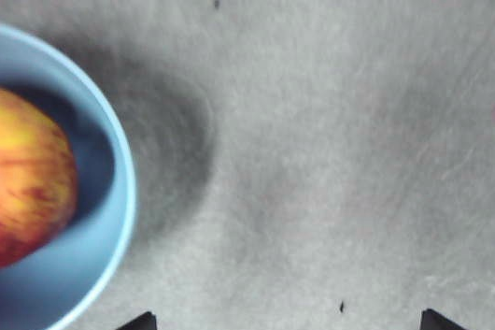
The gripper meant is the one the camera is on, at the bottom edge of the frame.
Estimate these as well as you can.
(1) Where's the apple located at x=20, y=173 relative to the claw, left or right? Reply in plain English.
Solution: To center on the apple located at x=20, y=173, the arm must translate left.
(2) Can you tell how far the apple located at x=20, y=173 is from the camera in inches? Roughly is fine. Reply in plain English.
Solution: The depth of the apple located at x=20, y=173 is 6 inches.
